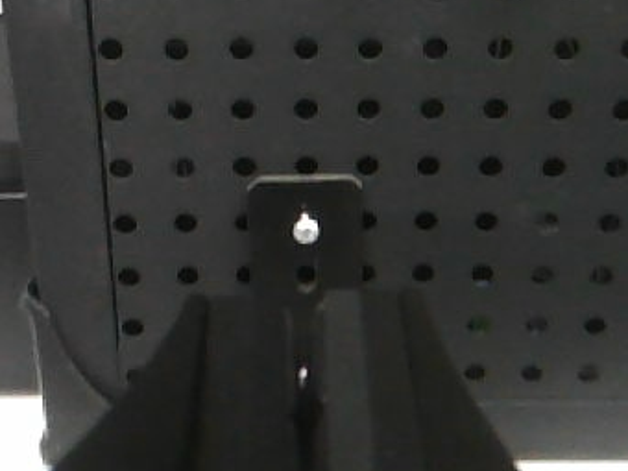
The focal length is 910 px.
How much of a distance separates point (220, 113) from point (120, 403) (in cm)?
14.5

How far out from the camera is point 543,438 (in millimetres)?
274

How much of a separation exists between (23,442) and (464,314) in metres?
0.140

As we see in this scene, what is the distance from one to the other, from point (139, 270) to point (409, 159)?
0.256ft

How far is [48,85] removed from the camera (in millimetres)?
221

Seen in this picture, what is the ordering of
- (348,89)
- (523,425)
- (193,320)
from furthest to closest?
(523,425) > (348,89) > (193,320)

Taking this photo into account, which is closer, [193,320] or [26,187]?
[193,320]

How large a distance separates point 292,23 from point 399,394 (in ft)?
0.465

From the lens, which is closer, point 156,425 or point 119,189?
point 156,425

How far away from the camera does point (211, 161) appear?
232 mm

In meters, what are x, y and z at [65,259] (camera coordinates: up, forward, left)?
(-0.006, 0.244, 0.066)

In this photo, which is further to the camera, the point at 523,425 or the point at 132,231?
the point at 523,425

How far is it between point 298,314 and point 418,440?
0.164 meters

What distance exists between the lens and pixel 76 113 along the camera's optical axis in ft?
0.735

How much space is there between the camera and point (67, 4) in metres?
0.210

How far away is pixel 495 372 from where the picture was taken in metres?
0.262

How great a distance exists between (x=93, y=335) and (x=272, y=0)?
106 millimetres

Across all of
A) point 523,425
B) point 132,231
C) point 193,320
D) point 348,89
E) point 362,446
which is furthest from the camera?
point 523,425

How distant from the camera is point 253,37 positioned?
21.6 cm

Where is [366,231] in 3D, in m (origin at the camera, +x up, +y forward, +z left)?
(0.001, 0.242, -0.014)

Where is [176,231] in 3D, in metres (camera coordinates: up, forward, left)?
(0.001, 0.241, 0.036)

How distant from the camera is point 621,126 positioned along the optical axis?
22.7 cm

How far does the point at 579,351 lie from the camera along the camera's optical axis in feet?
0.852
